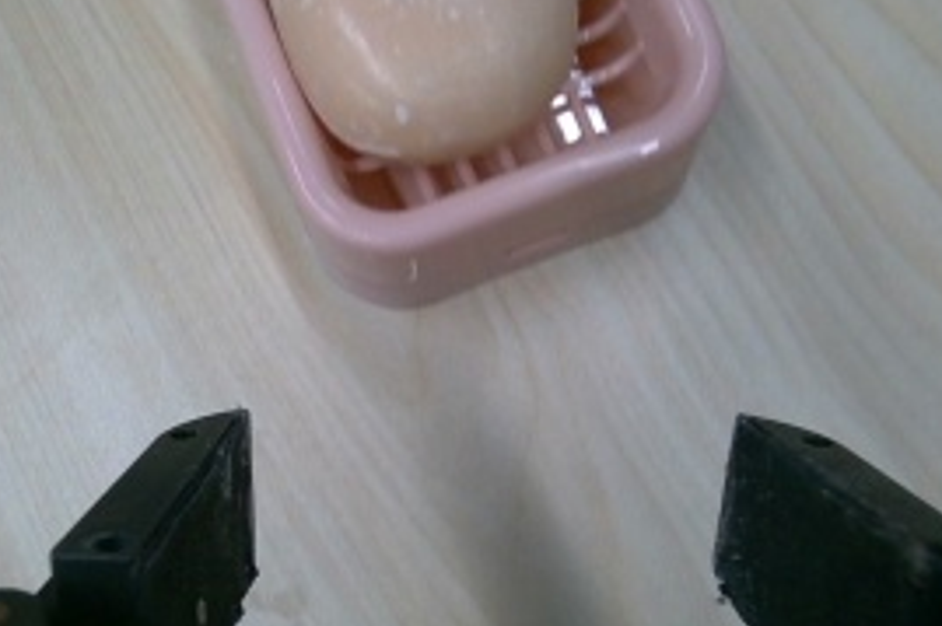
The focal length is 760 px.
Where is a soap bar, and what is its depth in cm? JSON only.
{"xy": [432, 64], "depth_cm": 13.5}
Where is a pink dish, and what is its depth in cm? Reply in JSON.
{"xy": [421, 229], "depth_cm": 14.0}
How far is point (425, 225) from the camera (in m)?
0.14
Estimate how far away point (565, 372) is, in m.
0.17
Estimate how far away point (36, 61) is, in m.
0.19
